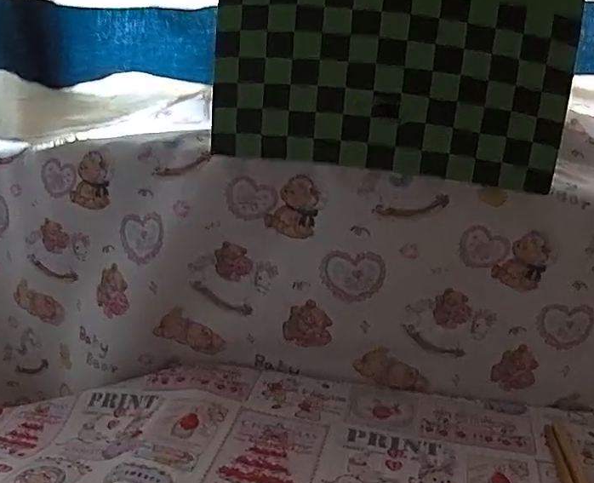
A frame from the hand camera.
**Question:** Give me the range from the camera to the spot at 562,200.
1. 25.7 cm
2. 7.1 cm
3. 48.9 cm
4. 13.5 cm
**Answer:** 1

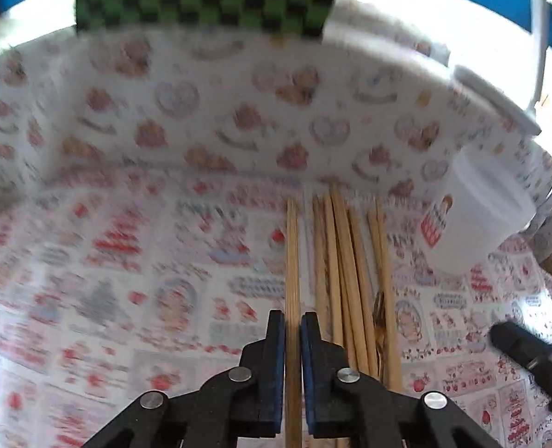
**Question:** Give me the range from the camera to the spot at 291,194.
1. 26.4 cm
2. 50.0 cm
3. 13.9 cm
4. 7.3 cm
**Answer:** 1

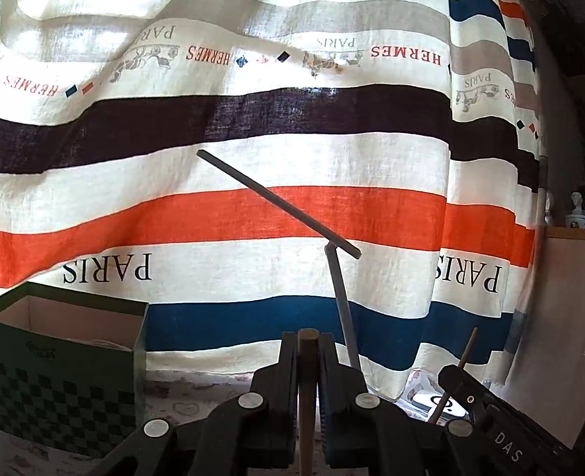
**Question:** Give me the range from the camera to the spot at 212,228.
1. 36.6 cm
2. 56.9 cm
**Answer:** 1

